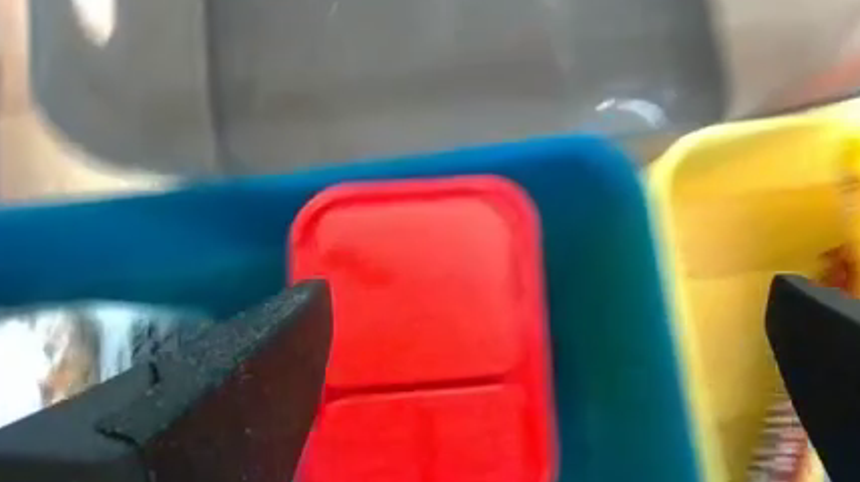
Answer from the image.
Input: Should someone behind the camera, looking the same way, grab the blue bin near (617, 203) with their right or left hand if they want to reach across their body?
Output: left
Input: A puck slides from the blue bin near (617, 203) horizontally toward the left border of the image. Will it go over the image's central vertical line?
Output: yes
